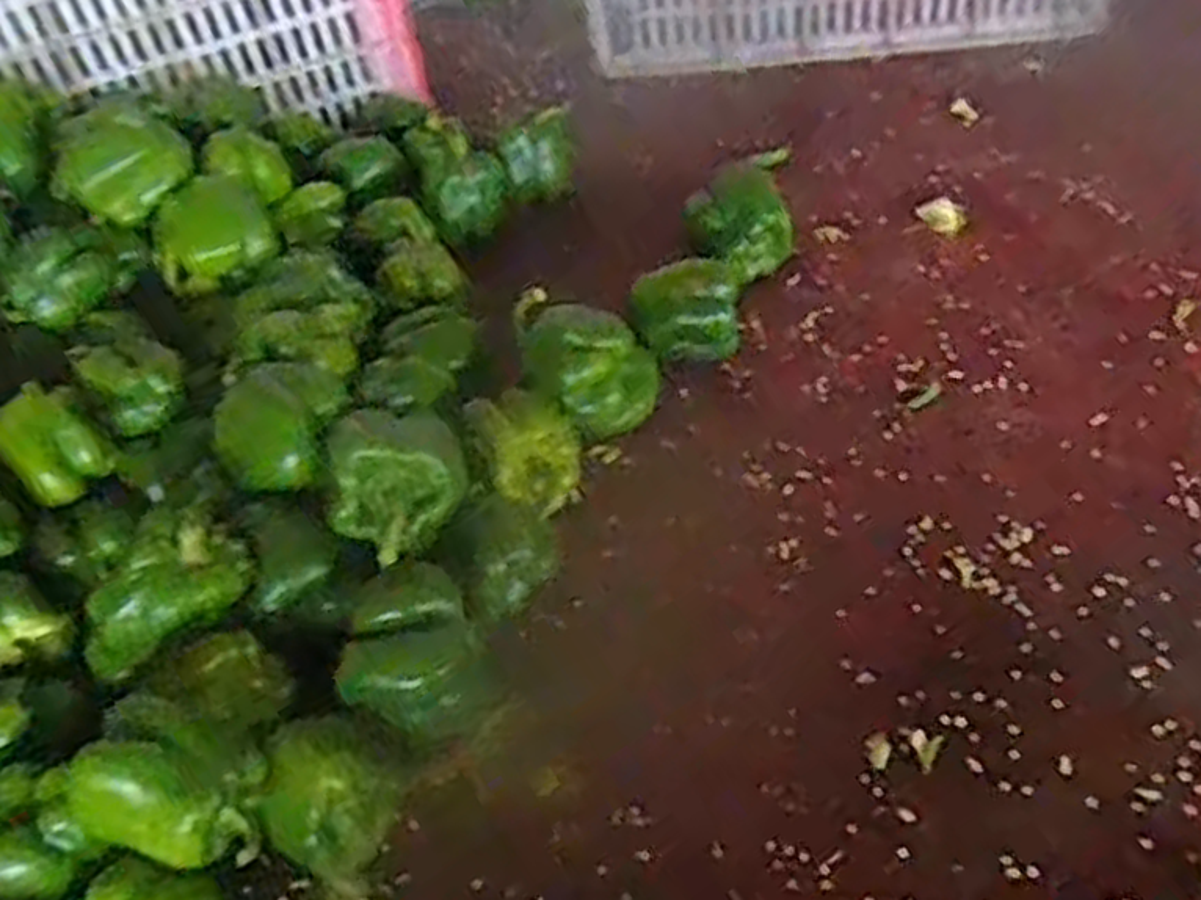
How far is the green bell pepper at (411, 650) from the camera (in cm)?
58.4
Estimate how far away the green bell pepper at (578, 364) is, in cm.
75.8
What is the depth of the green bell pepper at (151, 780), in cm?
51.7
